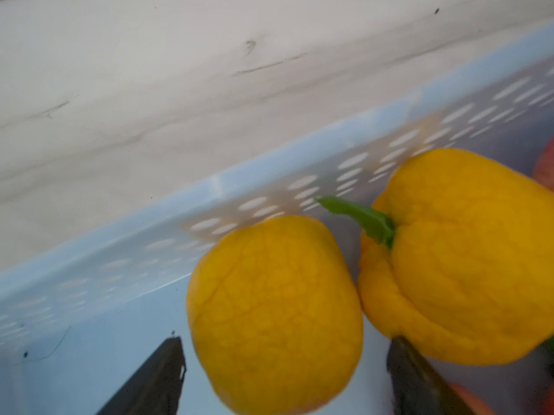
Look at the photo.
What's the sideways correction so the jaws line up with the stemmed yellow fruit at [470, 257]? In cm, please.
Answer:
Right by 4.8 cm
